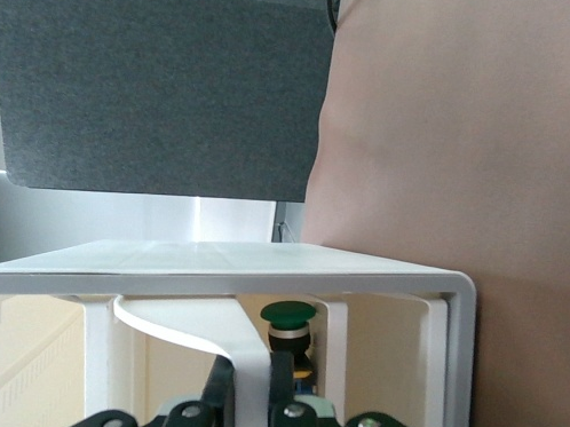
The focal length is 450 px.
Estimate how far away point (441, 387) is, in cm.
27.4
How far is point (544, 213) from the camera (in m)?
0.23
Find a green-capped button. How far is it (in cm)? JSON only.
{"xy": [286, 315], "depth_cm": 29.9}
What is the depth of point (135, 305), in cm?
22.8
